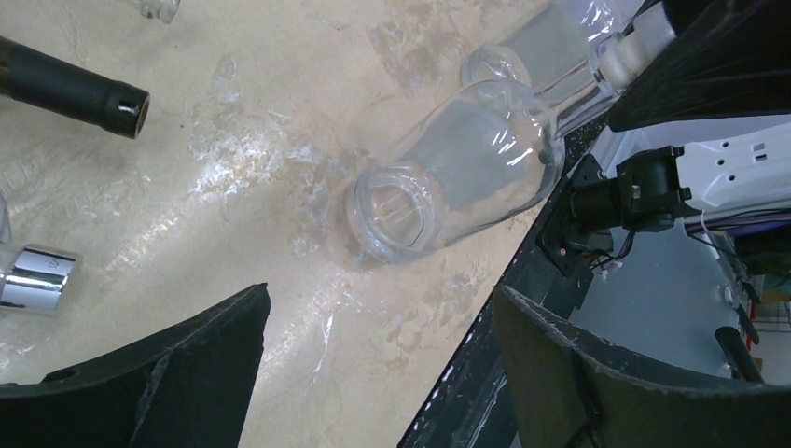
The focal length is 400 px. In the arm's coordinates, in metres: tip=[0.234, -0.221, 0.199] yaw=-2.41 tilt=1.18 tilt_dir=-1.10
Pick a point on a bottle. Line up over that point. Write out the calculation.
Bottle: at (473, 167)
Going straight down, the gripper lands at: (255, 313)
Gap right in the image ≈ 0.087 m
Gap up in the image ≈ 0.085 m
Image right, in the arm's axes = (cos(yaw), sin(yaw)) = (cos(-2.41), sin(-2.41)) = (-0.744, -0.668)
Image up, in the arm's axes = (-sin(yaw), cos(yaw)) = (0.668, -0.744)
Move = gap right × image right + gap up × image up = 0.087 × (-0.744, -0.668) + 0.085 × (0.668, -0.744) = (-0.008, -0.121) m
Goal = tip + move = (0.234, -0.221) + (-0.008, -0.121) = (0.226, -0.342) m
Length of the move = √((-0.008)² + (-0.121)²) = 0.121 m
Lined up before moving (within 0.02 m)? 0.121 ≥ 0.02, so no
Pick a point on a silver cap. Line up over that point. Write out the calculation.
Silver cap: at (36, 275)
Going straight down, the gripper lands at: (255, 313)
Gap right in the image ≈ -0.117 m
Gap up in the image ≈ 0.010 m
Image right, in the arm's axes = (cos(yaw), sin(yaw)) = (cos(-2.41), sin(-2.41)) = (-0.744, -0.668)
Image up, in the arm's axes = (-sin(yaw), cos(yaw)) = (0.668, -0.744)
Move = gap right × image right + gap up × image up = -0.117 × (-0.744, -0.668) + 0.010 × (0.668, -0.744) = (0.094, 0.071) m
Goal = tip + move = (0.234, -0.221) + (0.094, 0.071) = (0.328, -0.150) m
Length of the move = √(0.094² + 0.071²) = 0.118 m
Lined up before moving (within 0.02 m)? 0.118 ≥ 0.02, so no
